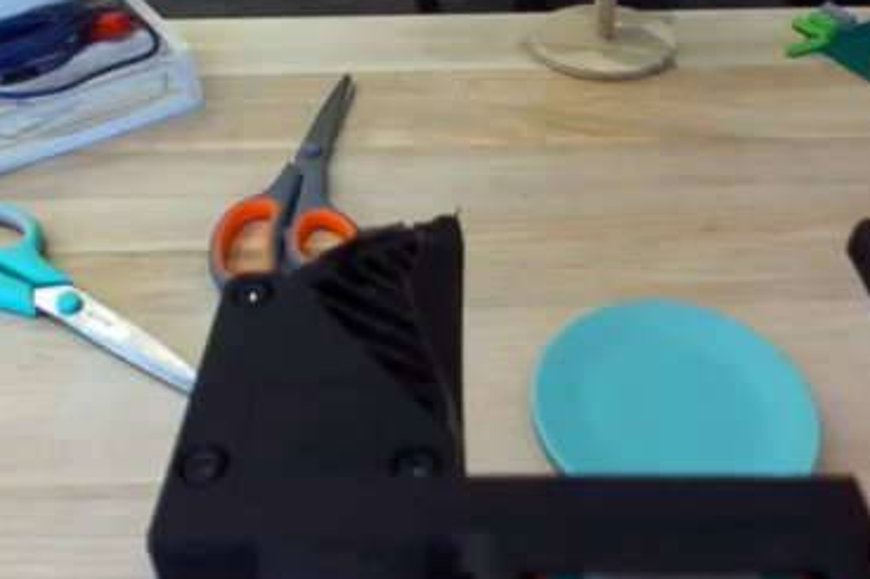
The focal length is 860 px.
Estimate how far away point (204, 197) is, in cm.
48.3
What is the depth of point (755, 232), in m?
0.450
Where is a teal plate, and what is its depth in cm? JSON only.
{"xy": [672, 398], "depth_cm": 35.8}
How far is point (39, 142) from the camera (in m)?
0.511
